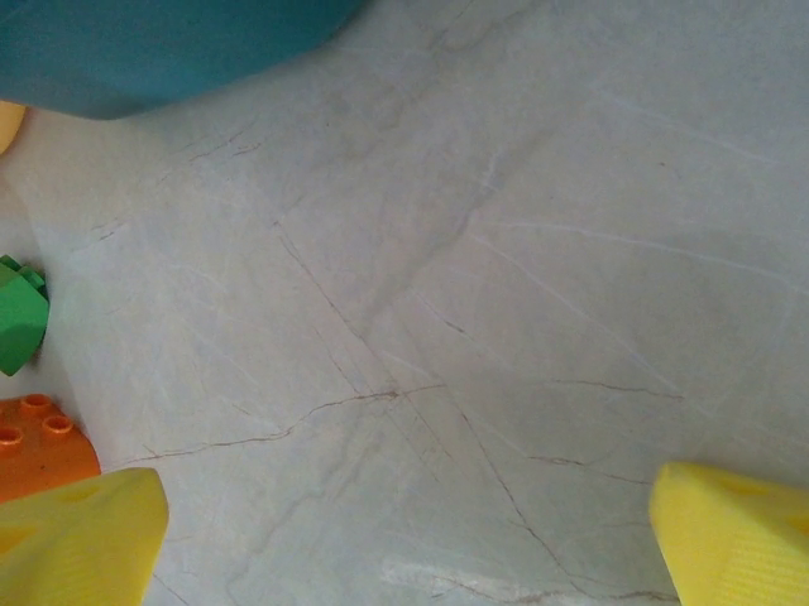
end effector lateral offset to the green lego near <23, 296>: 145 mm left
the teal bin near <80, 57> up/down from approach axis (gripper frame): 74 mm up
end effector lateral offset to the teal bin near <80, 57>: 71 mm left
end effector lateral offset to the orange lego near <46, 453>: 125 mm left
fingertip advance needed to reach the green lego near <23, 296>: 101 mm
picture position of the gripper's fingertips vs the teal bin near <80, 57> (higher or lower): lower
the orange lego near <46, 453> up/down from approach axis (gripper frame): 50 mm down
